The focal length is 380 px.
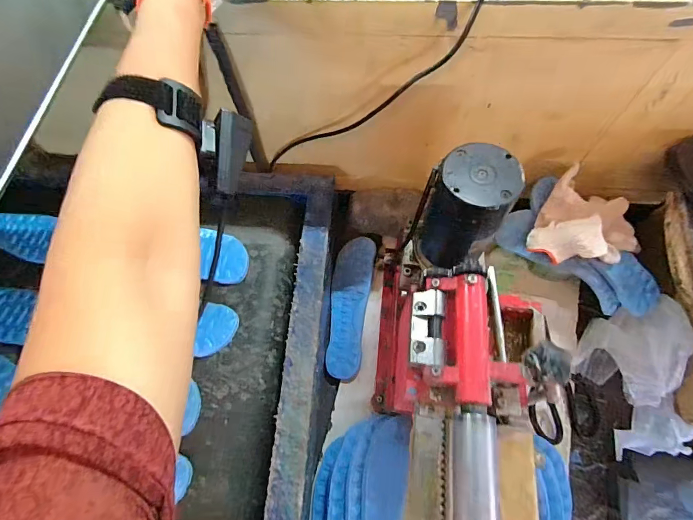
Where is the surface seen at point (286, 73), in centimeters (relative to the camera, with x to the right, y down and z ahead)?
(-7.7, -23.9, 48.4)

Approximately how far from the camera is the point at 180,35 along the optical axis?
0.887 feet

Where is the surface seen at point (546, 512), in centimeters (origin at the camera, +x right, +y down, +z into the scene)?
(26.4, 33.5, 49.9)

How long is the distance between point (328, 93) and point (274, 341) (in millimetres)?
353

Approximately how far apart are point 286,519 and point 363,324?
11.55 inches

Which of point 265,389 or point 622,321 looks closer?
point 265,389

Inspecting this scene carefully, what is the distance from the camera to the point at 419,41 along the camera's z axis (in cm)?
43.9

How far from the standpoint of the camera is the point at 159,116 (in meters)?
0.24

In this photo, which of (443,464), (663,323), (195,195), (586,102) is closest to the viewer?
(195,195)

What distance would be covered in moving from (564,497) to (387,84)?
1.974ft

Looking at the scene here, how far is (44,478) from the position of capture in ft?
0.45

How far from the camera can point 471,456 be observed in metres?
0.34

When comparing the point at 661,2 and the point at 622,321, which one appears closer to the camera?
the point at 661,2

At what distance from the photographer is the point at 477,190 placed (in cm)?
40.0

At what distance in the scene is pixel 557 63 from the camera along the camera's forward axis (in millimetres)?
446

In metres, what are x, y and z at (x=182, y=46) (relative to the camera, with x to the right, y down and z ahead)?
(-0.118, -0.154, 0.271)

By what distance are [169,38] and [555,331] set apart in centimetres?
65.6

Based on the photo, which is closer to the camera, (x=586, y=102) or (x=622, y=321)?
(x=586, y=102)

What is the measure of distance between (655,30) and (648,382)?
477 millimetres

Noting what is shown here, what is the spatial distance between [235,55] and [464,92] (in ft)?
0.96

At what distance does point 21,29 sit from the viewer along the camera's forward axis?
1.003 feet

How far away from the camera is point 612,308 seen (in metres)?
0.59

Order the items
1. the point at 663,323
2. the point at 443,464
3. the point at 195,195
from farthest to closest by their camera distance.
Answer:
1. the point at 663,323
2. the point at 443,464
3. the point at 195,195
